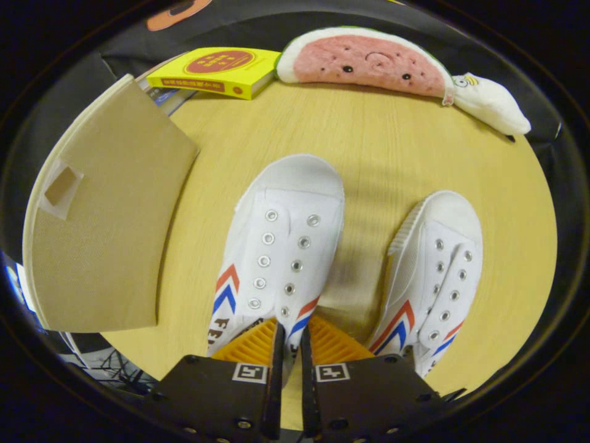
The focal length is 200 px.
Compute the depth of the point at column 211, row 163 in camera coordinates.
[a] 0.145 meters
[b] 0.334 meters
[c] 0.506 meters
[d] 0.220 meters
[d]
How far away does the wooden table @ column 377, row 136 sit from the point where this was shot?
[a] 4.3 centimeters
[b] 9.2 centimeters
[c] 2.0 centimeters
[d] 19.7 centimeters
[d]
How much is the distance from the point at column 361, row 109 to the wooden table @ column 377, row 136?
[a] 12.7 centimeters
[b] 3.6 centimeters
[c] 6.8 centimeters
[c]
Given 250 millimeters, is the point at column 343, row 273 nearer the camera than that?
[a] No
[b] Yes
[b]
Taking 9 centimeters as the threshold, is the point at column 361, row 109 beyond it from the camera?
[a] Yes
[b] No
[a]
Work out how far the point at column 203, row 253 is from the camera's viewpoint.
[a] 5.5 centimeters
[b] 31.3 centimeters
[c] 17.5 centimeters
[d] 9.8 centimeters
[c]
